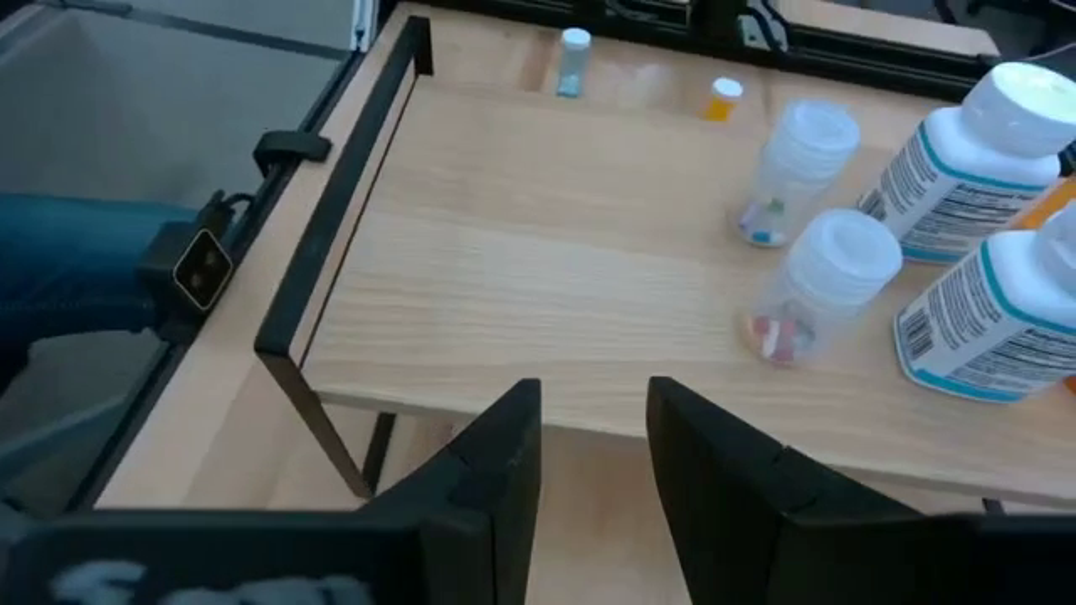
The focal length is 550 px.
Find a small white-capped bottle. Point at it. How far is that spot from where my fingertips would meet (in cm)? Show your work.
Where the fingertips would meet: pixel (594, 397), depth: about 10.9 cm
Small white-capped bottle: pixel (812, 143), depth: about 21.3 cm
Forward = object depth - fingertip depth = 21.3 - 10.9 = 10.4 cm
Right of the fingertips: about 9.6 cm
Down from the fingertips: about -8.2 cm
Total distance = sqrt(forward^2 + right^2 + down^2) = sqrt(10.4^2 + 9.6^2 + (-8.2)^2) = 16.4 cm
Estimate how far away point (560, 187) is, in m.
0.27
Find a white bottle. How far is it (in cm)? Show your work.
Location: (977, 165)
Opposite edges: (935, 111), (1022, 207)
Size in pixels = sqrt((1022 - 935)^2 + (207 - 111)^2) = 130 px
Actual size: about 5.3 cm
Depth = focal length * actual size / size in pixels = 550 * 5.3 / 130 = 22.4 cm
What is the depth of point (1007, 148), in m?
0.21
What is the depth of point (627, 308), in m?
0.23
